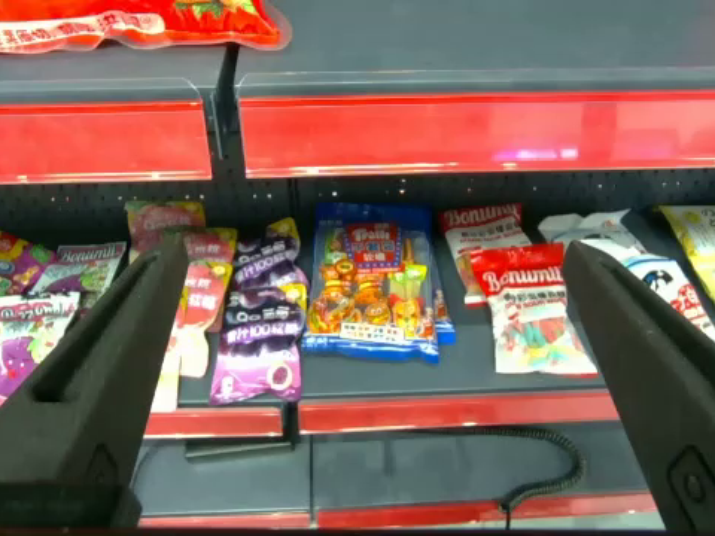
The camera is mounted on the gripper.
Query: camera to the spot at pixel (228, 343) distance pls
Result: 0.585 m
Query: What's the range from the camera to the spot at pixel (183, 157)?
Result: 0.253 m
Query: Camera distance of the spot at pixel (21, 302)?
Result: 0.574 m
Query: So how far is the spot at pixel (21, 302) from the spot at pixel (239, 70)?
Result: 0.503 m
